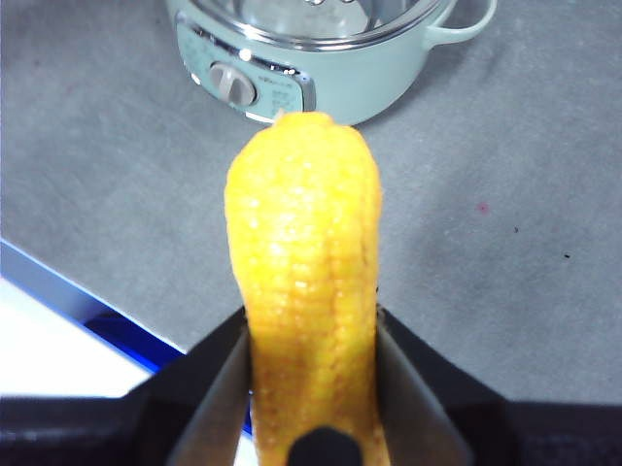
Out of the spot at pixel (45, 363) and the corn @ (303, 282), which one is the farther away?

spot at pixel (45, 363)

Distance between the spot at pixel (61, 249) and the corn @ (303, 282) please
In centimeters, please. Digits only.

35.8

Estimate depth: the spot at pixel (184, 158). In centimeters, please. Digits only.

41.3

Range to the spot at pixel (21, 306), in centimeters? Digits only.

37.1

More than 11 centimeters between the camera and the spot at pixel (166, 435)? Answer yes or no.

no

